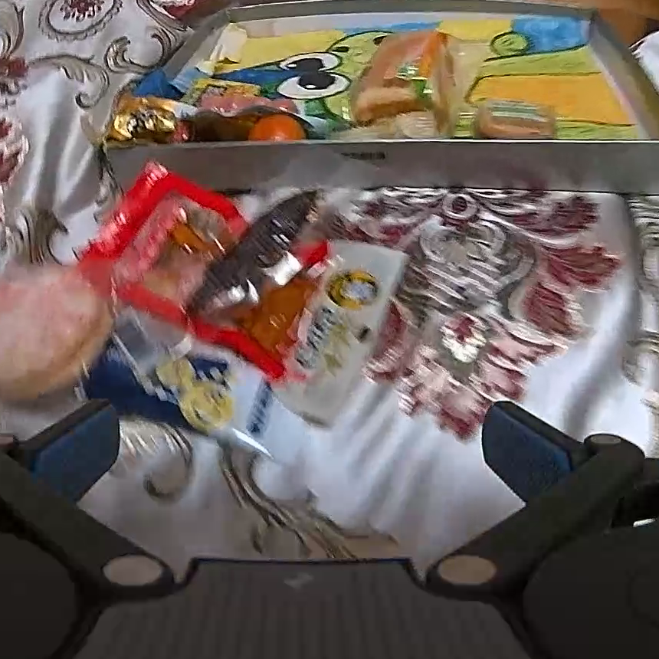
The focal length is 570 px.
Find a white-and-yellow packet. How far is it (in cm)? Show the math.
Pixel: (340, 326)
Edge pixels: (302, 418), (375, 246)
Apparent size = √((375 − 302)² + (418 − 246)²) = 187 px
Physical size ≈ 8.3 cm
Distance from the camera = focal length × physical size / apparent size = 570 × 8.3 / 187 = 25.3 cm
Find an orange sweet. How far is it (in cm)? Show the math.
Pixel: (276, 129)
Edge pixels: (252, 127), (303, 127)
Apparent size = 303 − 252 = 51 px
Physical size ≈ 3.0 cm
Distance from the camera = focal length × physical size / apparent size = 570 × 3.0 / 51 = 33.5 cm
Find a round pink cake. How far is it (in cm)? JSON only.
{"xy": [35, 335], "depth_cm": 22.9}
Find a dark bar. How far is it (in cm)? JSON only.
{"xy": [263, 241], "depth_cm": 26.3}
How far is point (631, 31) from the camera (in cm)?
42.8
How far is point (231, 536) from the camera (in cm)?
20.1
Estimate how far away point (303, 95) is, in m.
0.415
